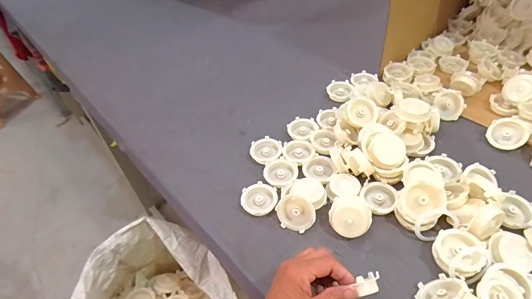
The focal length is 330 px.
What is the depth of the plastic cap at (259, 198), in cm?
53.9
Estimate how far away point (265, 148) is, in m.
0.607
